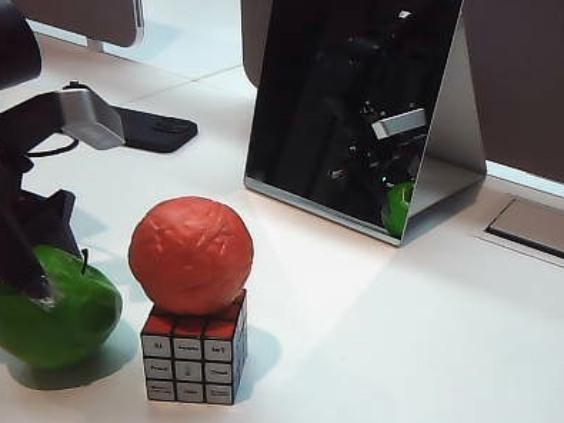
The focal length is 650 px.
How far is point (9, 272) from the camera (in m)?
0.39
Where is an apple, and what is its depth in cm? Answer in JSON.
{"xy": [52, 333], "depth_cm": 41.2}
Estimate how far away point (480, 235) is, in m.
0.67
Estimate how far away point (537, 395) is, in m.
0.48
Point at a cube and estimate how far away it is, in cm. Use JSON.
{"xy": [194, 355], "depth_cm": 41.2}
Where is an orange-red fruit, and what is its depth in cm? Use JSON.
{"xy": [192, 247], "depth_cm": 38.4}
